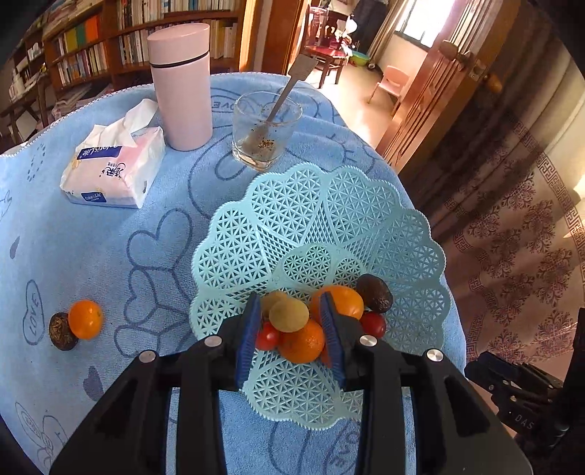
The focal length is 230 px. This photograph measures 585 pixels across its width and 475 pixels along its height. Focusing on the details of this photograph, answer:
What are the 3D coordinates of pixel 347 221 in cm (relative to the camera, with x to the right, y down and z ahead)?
(5.6, -1.9, 21.5)

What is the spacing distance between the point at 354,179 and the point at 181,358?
188 millimetres

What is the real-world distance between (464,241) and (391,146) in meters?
0.80

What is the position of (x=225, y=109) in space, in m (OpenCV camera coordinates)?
(-0.097, -0.196, 0.285)

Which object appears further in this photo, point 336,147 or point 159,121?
point 336,147

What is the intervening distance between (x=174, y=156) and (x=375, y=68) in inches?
168.42

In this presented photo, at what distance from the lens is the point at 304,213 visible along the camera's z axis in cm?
20.9

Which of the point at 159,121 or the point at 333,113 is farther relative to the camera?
the point at 333,113

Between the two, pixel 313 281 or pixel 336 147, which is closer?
pixel 313 281

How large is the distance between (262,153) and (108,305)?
9.00 inches

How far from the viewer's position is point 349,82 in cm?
225.2

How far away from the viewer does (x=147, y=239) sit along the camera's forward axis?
19.2cm

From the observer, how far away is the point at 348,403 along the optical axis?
139 mm

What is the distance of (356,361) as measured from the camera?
0.07 m

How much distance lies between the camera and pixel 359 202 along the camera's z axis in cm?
20.5

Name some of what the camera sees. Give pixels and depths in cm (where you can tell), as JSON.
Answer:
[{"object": "blue towel", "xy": [110, 256], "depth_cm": 17.6}, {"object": "lone orange", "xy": [85, 319]}, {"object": "pink flask", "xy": [181, 86], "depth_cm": 16.8}, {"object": "tissue pack", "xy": [115, 168], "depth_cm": 16.8}, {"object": "bookshelf", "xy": [110, 44]}, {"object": "spoon", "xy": [283, 99], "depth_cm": 22.5}]

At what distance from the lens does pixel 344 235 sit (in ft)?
0.72

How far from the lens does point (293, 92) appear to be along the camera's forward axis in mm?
312
